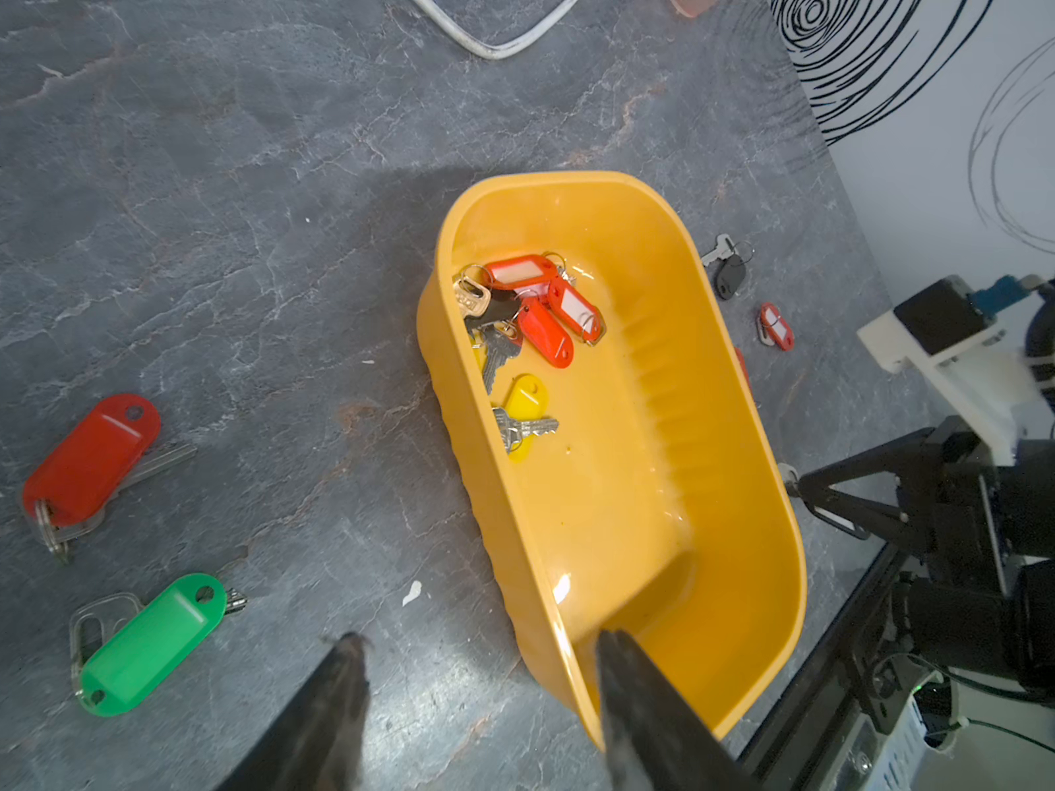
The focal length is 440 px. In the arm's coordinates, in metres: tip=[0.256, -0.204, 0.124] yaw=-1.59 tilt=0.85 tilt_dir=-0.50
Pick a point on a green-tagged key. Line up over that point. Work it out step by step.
Green-tagged key: at (132, 663)
Spot straight below the gripper: (358, 586)
Gap right in the picture ≈ -0.077 m
Gap up in the picture ≈ -0.018 m
Picture right, in the arm's axes = (cos(yaw), sin(yaw)) = (cos(-1.59), sin(-1.59)) = (-0.019, -1.000)
Picture up, in the arm's axes = (-sin(yaw), cos(yaw)) = (1.000, -0.019)
Move = gap right × picture right + gap up × picture up = -0.077 × (-0.019, -1.000) + (-0.018) × (1.000, -0.019) = (-0.017, 0.077) m
New position = tip + move = (0.256, -0.204) + (-0.017, 0.077) = (0.239, -0.127) m
Length of the move = √((-0.017)² + 0.077²) = 0.079 m
Lined up to begin with (within 0.02 m)? 0.079 ≥ 0.02, so no
